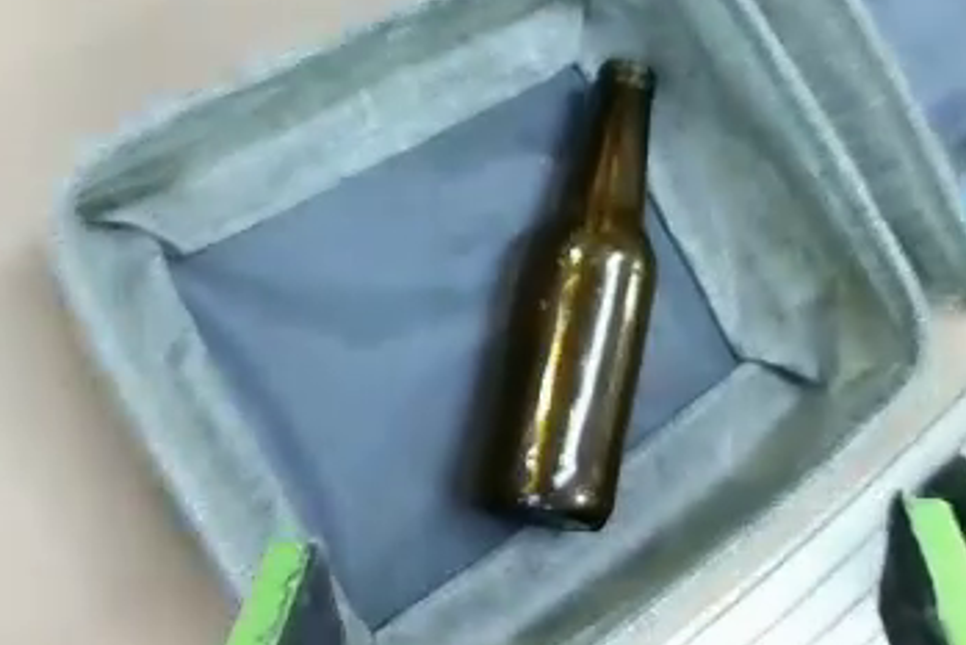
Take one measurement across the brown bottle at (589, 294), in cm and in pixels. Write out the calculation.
Real size ~ 4.8 cm
Edge pixels: (525, 282), (648, 305)
Size in the image = sqrt((648 - 525)**2 + (305 - 282)**2) = 125 px
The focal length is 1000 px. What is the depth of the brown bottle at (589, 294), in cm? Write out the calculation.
Depth = focal length * real size / size in the image = 1000 * 4.8 / 125 = 38.4 cm
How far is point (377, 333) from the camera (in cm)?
38.9
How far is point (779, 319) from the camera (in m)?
0.429
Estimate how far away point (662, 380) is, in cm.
42.3
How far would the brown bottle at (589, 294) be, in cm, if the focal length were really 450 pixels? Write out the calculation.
Depth = focal length * real size / size in the image = 450 * 4.8 / 125 = 17.3 cm
